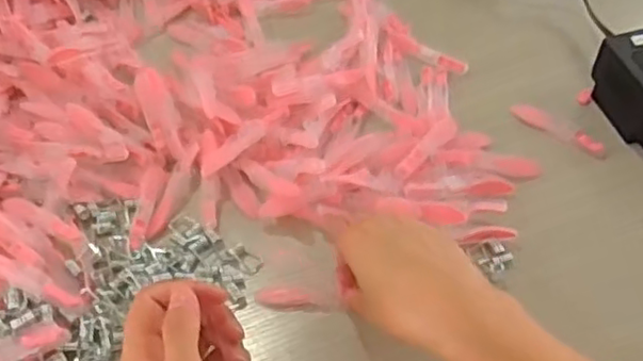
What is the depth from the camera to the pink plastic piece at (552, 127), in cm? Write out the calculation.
Edges: (510, 107), (605, 150)
Physical size parallel to the image plane ≈ 7.8 cm
Apparent size = √((605 − 510)² + (150 − 107)²) = 104 px
Focal length ≈ 690 px
Distance from the camera = focal length × physical size ÷ apparent size = 690 × 7.8 ÷ 104 = 51.8 cm
